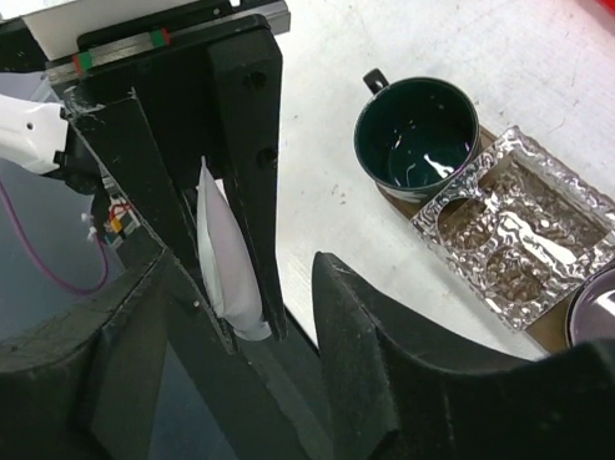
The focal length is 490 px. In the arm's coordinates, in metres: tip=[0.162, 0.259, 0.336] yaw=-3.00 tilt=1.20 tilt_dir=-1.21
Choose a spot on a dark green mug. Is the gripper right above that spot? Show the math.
Dark green mug: at (418, 130)
Going straight down, the gripper lands at: (435, 307)
Gap right in the image: about 0.007 m, after correcting for the viewing angle (in raw pixels, the point is left of the landing spot)
Gap up in the image: about 0.151 m
Image right, in the arm's axes = (cos(yaw), sin(yaw)) = (cos(-3.00), sin(-3.00)) = (-0.990, -0.141)
Image up, in the arm's axes = (-sin(yaw), cos(yaw)) = (0.141, -0.990)
Move = gap right * image right + gap up * image up = 0.007 * (-0.990, -0.141) + 0.151 * (0.141, -0.990) = (0.014, -0.150) m
Goal = tip + move = (0.162, 0.259) + (0.014, -0.150) = (0.176, 0.109) m
Length of the move = sqrt(0.014^2 + (-0.150)^2) = 0.151 m
Lined up (within 0.02 m)? 0.151 >= 0.02, so no
